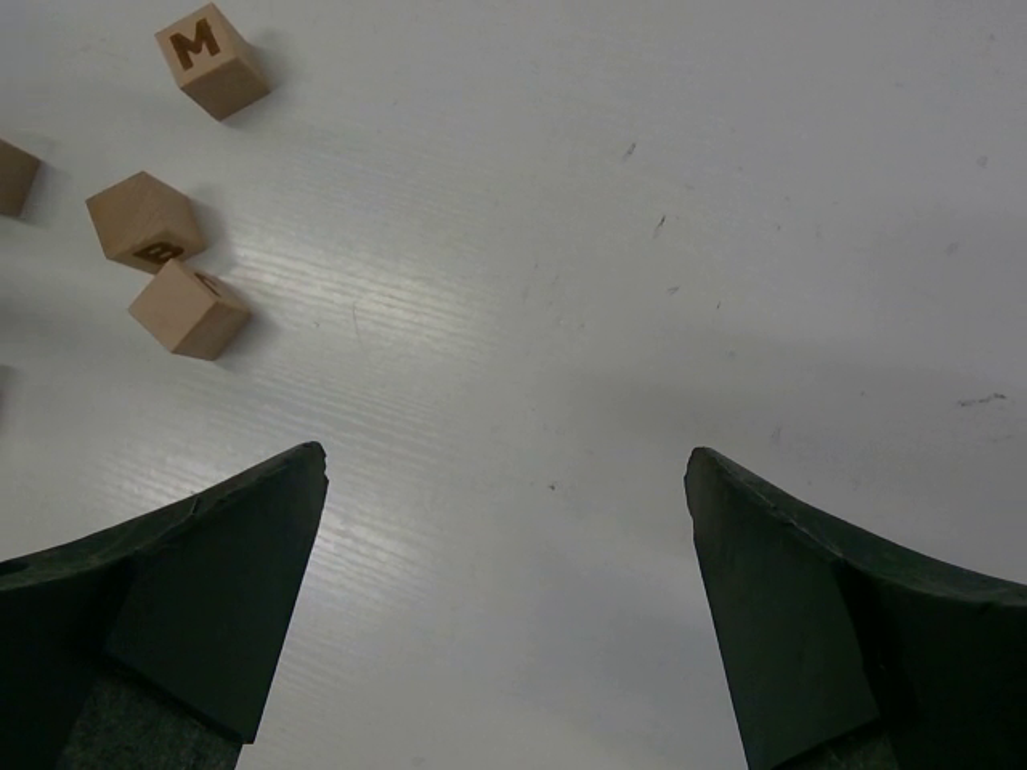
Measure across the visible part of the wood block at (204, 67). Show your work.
True span ≈ 3.5 cm
Endpoints: (179, 82), (247, 44)
Apparent span = sqrt((247 - 179)^2 + (82 - 44)^2) = 78 px
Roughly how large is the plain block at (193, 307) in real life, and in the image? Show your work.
True span ≈ 3.7 cm
Endpoints: (162, 344), (218, 280)
Apparent span = sqrt((218 - 162)^2 + (344 - 280)^2) = 85 px
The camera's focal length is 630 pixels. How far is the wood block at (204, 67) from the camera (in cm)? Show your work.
Depth = focal length * true span / apparent span = 630 * 3.5 / 78 = 28.3 cm
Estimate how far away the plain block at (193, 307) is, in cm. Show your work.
Depth = focal length * true span / apparent span = 630 * 3.7 / 85 = 27.4 cm
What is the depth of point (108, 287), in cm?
29.7
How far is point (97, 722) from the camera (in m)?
0.074
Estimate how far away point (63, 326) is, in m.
0.298
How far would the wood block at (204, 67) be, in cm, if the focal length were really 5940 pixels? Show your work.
Depth = focal length * true span / apparent span = 5940 * 3.5 / 78 = 266.5 cm
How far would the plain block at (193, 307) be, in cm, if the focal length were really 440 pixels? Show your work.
Depth = focal length * true span / apparent span = 440 * 3.7 / 85 = 19.2 cm
